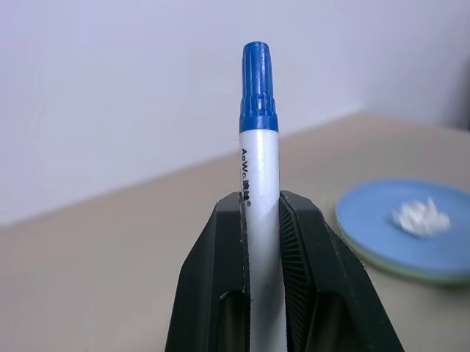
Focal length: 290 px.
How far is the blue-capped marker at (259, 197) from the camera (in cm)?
9.4
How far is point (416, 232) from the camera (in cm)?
37.6
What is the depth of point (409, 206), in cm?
41.3
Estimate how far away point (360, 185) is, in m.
0.47
